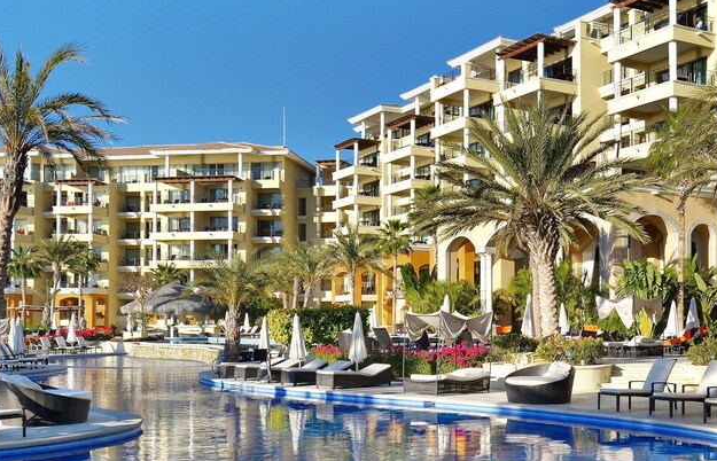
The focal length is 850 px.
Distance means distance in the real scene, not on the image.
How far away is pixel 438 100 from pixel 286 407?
3712 centimetres

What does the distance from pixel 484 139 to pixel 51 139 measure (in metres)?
12.5

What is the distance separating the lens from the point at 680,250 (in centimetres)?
3534

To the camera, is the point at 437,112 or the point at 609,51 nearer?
the point at 609,51

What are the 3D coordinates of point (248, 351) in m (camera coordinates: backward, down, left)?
(-31.52, 4.55, 4.14)

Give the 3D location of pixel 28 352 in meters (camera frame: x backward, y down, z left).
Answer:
(-39.06, 5.70, 15.43)

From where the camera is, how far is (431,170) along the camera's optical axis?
187 ft

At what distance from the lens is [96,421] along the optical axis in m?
15.6

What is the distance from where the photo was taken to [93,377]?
97.0ft

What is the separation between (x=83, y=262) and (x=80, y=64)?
54400 mm

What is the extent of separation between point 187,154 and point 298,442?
67578 millimetres

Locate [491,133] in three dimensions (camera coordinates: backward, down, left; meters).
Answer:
(-26.16, -2.96, -4.07)

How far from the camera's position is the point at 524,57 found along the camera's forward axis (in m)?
48.4

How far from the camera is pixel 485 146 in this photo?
25.6m

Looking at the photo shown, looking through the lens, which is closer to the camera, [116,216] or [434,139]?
[434,139]

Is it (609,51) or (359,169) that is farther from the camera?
(359,169)

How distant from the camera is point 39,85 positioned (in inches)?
678

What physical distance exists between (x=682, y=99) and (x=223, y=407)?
27.4 meters

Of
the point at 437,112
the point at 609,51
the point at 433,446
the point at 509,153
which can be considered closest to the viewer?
the point at 433,446

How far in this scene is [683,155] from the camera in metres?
25.8

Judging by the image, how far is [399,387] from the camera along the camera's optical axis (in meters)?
23.3

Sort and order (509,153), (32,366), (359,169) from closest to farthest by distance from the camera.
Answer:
(509,153) < (32,366) < (359,169)

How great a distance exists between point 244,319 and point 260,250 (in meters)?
35.6
